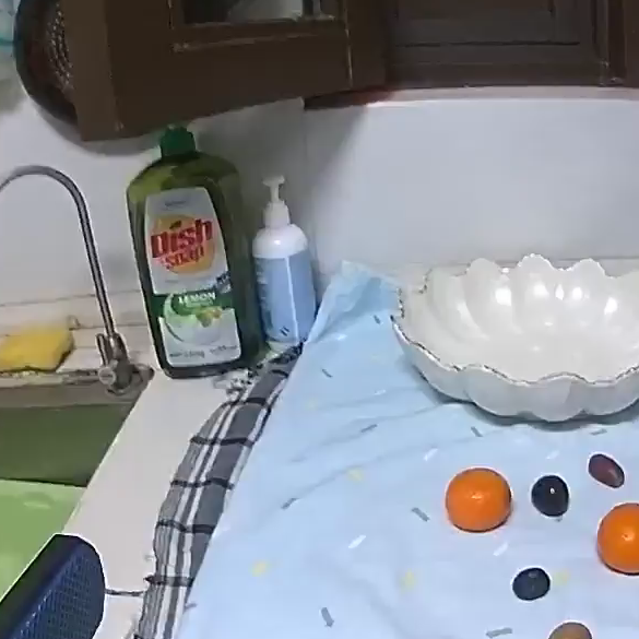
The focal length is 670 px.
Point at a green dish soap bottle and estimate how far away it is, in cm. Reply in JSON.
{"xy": [184, 200], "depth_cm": 60.0}
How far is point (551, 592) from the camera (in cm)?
38.4
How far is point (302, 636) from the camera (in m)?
0.364
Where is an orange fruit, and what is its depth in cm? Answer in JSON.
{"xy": [634, 535], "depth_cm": 38.0}
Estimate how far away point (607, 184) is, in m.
0.711
